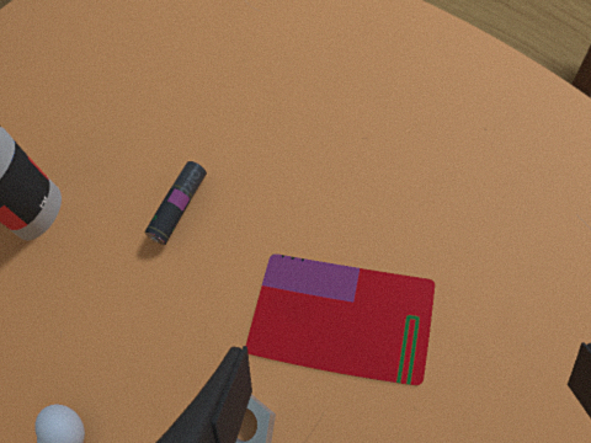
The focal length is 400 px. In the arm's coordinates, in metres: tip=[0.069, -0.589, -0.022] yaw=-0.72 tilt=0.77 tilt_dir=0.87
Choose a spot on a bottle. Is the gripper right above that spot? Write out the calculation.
Bottle: at (0, 176)
Where the gripper would land if lowered vertically: (399, 390)
Gap right in the picture ~ -0.223 m
Gap up in the picture ~ 0.085 m
Picture right, in the arm's axes = (cos(yaw), sin(yaw)) = (cos(-0.72), sin(-0.72)) = (0.752, -0.659)
Picture up, in the arm's axes = (-sin(yaw), cos(yaw)) = (0.659, 0.752)
Move = gap right * picture right + gap up * picture up = -0.223 * (0.752, -0.659) + 0.085 * (0.659, 0.752) = (-0.112, 0.211) m
Target = tip + move = (0.069, -0.589) + (-0.112, 0.211) = (-0.043, -0.378) m
Distance to move = sqrt((-0.112)**2 + 0.211**2) = 0.239 m
Lined up (within 0.02 m)? 0.239 >= 0.02, so no
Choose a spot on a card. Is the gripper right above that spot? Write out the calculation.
Card: at (344, 319)
Where the gripper would land if lowered vertically: (399, 390)
Gap right in the picture ~ -0.026 m
Gap up in the picture ~ 0.034 m
Picture right, in the arm's axes = (cos(yaw), sin(yaw)) = (cos(-0.72), sin(-0.72)) = (0.752, -0.659)
Picture up, in the arm's axes = (-sin(yaw), cos(yaw)) = (0.659, 0.752)
Move = gap right * picture right + gap up * picture up = -0.026 * (0.752, -0.659) + 0.034 * (0.659, 0.752) = (0.003, 0.043) m
Target = tip + move = (0.069, -0.589) + (0.003, 0.043) = (0.072, -0.546) m
Distance to move = sqrt(0.003**2 + 0.043**2) = 0.043 m
Lined up (within 0.02 m)? 0.043 >= 0.02, so no
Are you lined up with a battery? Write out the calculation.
Battery: at (175, 203)
Where the gripper would land if lowered vertically: (399, 390)
Gap right in the picture ~ -0.120 m
Gap up in the picture ~ 0.091 m
Picture right, in the arm's axes = (cos(yaw), sin(yaw)) = (cos(-0.72), sin(-0.72)) = (0.752, -0.659)
Picture up, in the arm's axes = (-sin(yaw), cos(yaw)) = (0.659, 0.752)
Move = gap right * picture right + gap up * picture up = -0.120 * (0.752, -0.659) + 0.091 * (0.659, 0.752) = (-0.030, 0.148) m
Target = tip + move = (0.069, -0.589) + (-0.030, 0.148) = (0.039, -0.441) m
Distance to move = sqrt((-0.030)**2 + 0.148**2) = 0.151 m
Lined up (within 0.02 m)? 0.151 >= 0.02, so no
